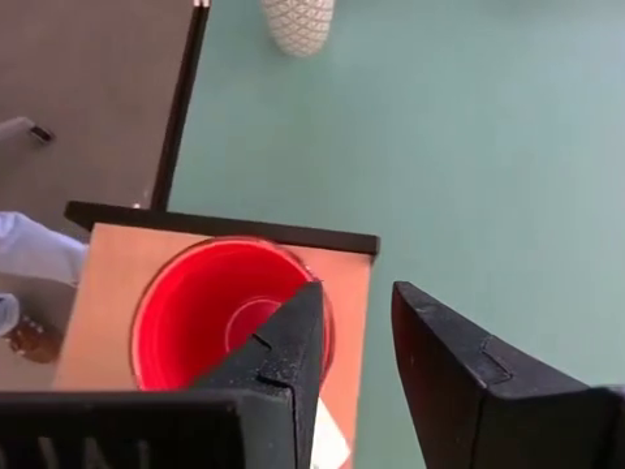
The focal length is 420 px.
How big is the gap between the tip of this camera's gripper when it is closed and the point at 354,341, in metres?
0.180

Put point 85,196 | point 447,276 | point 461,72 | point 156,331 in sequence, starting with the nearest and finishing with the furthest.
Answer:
1. point 156,331
2. point 447,276
3. point 461,72
4. point 85,196

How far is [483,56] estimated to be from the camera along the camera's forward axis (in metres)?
0.496

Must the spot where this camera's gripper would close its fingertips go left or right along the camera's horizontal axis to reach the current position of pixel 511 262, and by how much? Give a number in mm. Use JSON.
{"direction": "right", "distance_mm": 194}

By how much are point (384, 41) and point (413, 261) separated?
10.60 inches

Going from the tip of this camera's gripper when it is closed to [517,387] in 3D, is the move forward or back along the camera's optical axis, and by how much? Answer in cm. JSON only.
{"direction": "back", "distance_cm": 5.3}

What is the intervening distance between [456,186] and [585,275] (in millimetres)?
161

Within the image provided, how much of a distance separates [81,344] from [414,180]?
34.5 cm

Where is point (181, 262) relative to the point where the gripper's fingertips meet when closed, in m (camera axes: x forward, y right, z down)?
(0.087, -0.074, -0.006)

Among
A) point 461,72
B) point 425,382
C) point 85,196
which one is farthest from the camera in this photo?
point 85,196

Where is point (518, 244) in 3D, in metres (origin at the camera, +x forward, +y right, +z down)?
(0.440, 0.219, 0.010)

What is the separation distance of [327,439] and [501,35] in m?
0.508

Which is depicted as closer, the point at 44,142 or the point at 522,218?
the point at 522,218

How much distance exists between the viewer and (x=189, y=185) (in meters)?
0.469

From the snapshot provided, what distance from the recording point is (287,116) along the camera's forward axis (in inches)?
19.10

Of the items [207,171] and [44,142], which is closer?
[207,171]

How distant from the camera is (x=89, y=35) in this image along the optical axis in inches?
60.78

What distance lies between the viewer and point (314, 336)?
0.081m

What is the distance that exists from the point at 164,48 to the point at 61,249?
0.814 metres

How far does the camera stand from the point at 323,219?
454 millimetres

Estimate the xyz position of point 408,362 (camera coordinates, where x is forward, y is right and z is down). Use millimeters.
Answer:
(90, 20, 27)

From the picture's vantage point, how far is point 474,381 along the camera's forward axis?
6.0cm

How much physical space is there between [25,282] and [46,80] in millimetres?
708

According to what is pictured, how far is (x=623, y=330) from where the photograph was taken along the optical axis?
0.415 meters

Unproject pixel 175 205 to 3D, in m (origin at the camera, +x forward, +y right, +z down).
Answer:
(0.464, -0.148, -0.032)

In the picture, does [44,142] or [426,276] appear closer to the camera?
[426,276]

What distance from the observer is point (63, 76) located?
4.927 feet
